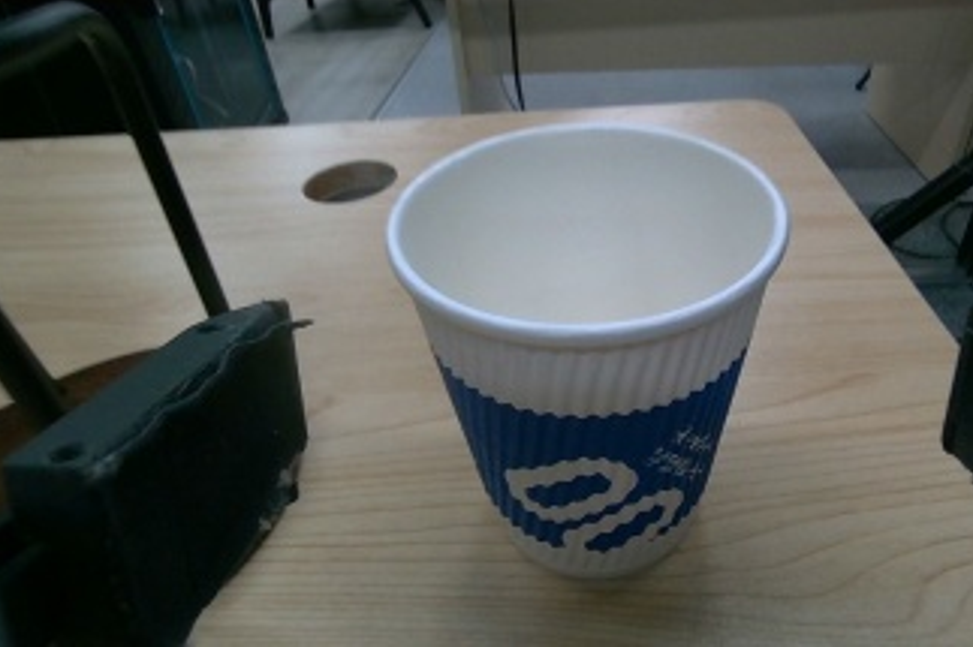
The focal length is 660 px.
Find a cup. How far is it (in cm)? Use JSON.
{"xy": [588, 347], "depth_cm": 10.4}
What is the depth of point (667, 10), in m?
1.40
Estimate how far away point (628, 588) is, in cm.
16.2
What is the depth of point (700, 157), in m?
0.15
